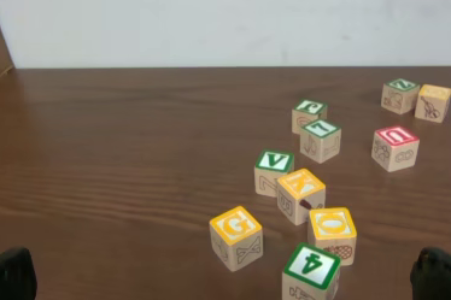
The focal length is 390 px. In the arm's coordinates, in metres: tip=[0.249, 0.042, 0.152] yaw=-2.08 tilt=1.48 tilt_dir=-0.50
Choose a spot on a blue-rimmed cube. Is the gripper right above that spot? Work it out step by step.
Blue-rimmed cube: at (309, 111)
Going straight down, the gripper lands: below the image
Gap right in the image: about 0.087 m
Gap up in the image: about 0.310 m
Image right, in the arm's axes = (cos(yaw), sin(yaw)) = (cos(-2.08), sin(-2.08)) = (-0.487, -0.873)
Image up, in the arm's axes = (-sin(yaw), cos(yaw)) = (0.873, -0.487)
Move = gap right * image right + gap up * image up = 0.087 * (-0.487, -0.873) + 0.310 * (0.873, -0.487) = (0.228, -0.227) m
New position = tip + move = (0.249, 0.042) + (0.228, -0.227) = (0.477, -0.185) m
Distance to move = sqrt(0.228^2 + (-0.227)^2) = 0.322 m
Lined up (within 0.02 m)? 0.322 >= 0.02, so no
